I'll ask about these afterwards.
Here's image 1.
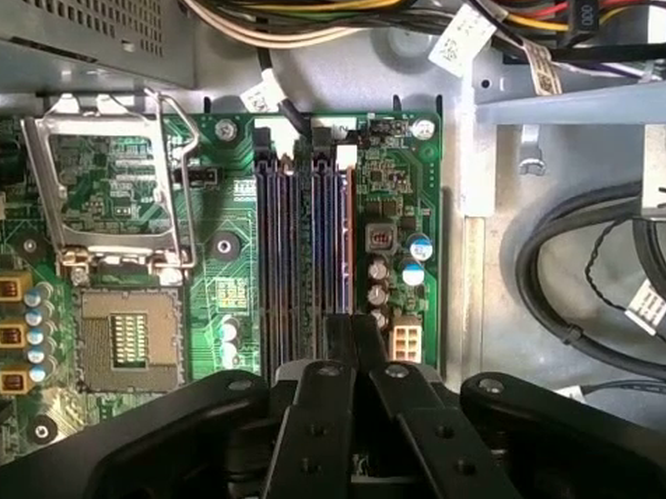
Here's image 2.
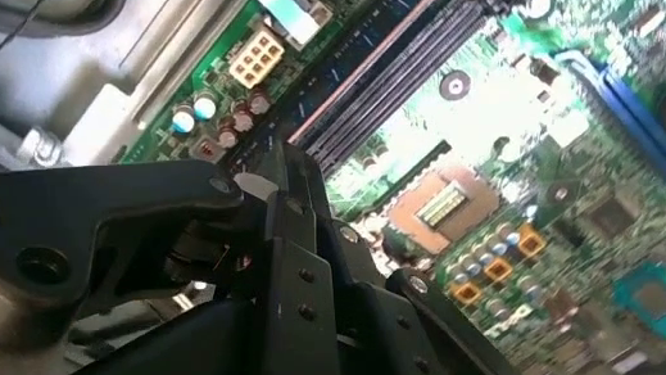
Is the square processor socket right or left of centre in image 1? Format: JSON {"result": "left"}
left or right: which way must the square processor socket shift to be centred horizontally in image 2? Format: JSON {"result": "left"}
